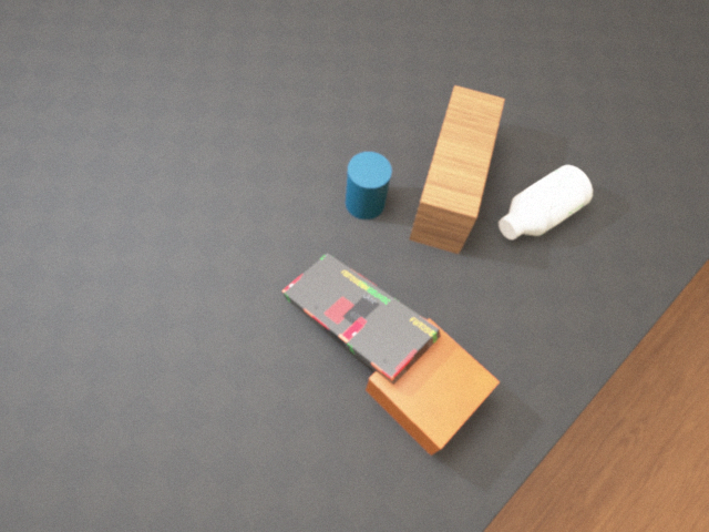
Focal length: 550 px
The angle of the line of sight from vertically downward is 26°.
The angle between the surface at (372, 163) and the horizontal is 0°.
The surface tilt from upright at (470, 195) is 90°.
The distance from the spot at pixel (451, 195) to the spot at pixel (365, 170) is 11.1 cm.
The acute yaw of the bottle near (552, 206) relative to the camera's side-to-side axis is 35°.
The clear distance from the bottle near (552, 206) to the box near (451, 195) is 3.8 cm.
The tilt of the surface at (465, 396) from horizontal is 0°.
